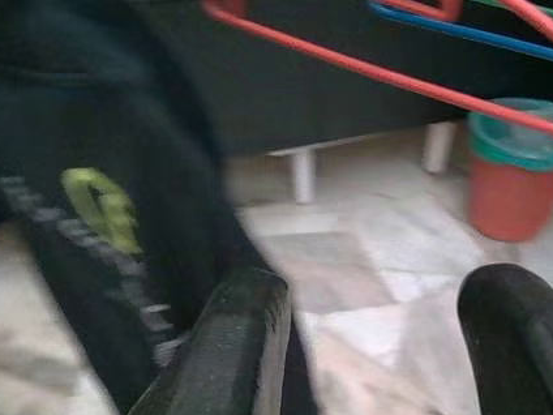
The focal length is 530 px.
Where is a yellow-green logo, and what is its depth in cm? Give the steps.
Location: (98, 199)
Opposite edges: (68, 169), (136, 238)
Apparent size = √((136 − 68)² + (238 − 169)²) = 97 px
True size ≈ 5.9 cm
Depth = focal length × true size ÷ apparent size = 530 × 5.9 ÷ 97 = 32.2 cm
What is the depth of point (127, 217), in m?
0.335
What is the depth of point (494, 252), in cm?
128.6
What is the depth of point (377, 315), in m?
1.124
